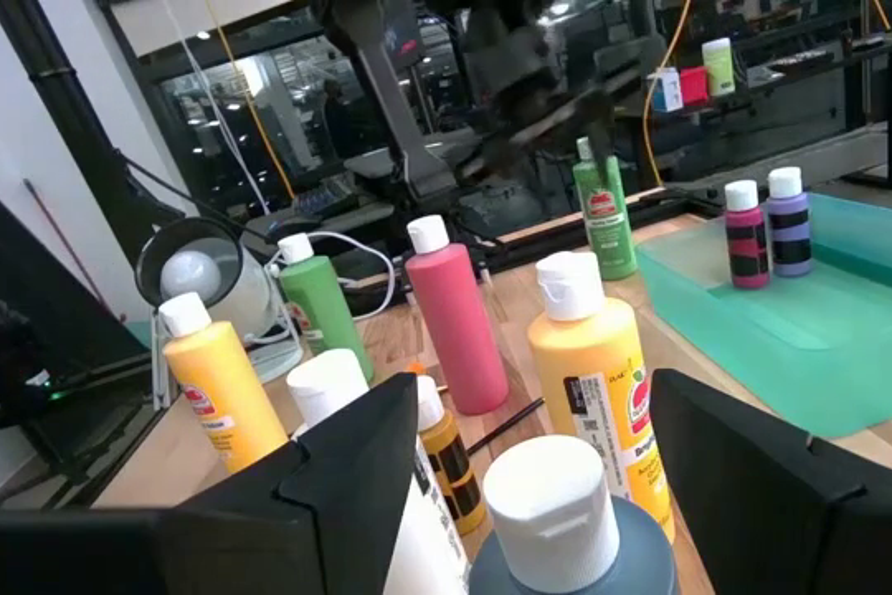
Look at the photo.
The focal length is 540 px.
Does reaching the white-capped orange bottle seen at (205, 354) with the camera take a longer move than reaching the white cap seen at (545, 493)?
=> yes
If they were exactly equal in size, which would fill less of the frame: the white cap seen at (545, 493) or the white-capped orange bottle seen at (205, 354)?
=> the white-capped orange bottle
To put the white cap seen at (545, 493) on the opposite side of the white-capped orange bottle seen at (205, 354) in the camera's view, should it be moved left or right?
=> left
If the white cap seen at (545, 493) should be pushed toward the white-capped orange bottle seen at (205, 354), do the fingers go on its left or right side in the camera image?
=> right
